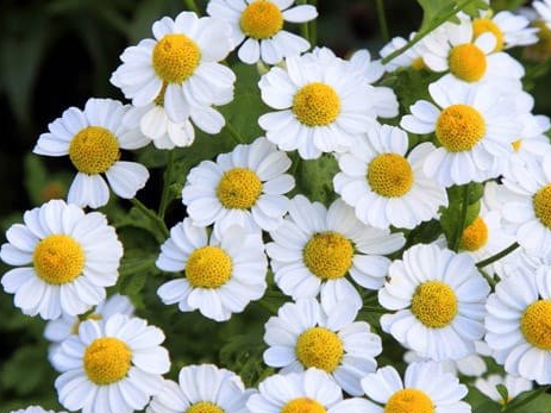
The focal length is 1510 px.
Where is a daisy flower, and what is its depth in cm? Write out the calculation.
Pixel: (329, 252)
Endpoints: (265, 246), (400, 248)
Span in the image = √((400 − 265)² + (248 − 246)²) = 135 px
True span ≈ 2.3 cm
Distance from the camera = focal length × true span / span in the image = 1510 × 2.3 / 135 = 25.7 cm
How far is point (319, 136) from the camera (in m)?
0.261
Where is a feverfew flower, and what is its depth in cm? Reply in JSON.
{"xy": [542, 323], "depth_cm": 25.3}
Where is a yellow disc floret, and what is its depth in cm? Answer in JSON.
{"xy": [58, 258], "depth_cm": 25.8}
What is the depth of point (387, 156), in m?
0.264
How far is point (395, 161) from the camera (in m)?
0.263
